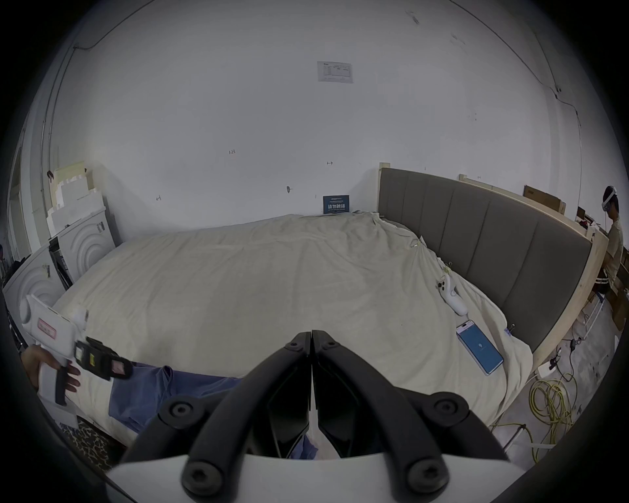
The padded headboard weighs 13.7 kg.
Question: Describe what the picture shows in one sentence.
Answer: A fisheye view over a black gripper shows a bed with a beige sheet and a grey padded headboard against a white wall, with a phone and some blue fabric lying on the bed.

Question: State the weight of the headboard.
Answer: 13.7 kg

Question: Of the shirt at (190, 384) and the white controller at (452, 294), which sits deeper in the scene?
Answer: The white controller.

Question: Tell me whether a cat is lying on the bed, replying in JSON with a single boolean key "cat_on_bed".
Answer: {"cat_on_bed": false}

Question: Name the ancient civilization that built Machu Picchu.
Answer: The Inca

Question: Who is nearer to the camera, the surface at (219, 329) or the surface at (283, 266)?
Answer: The surface at (219, 329).

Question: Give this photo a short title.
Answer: Gripper Facing a Bed

Question: How far off is the grey headboard at (476, 245) from whoever took this picture? A rough figure will do.
Answer: Around 0.41 m.

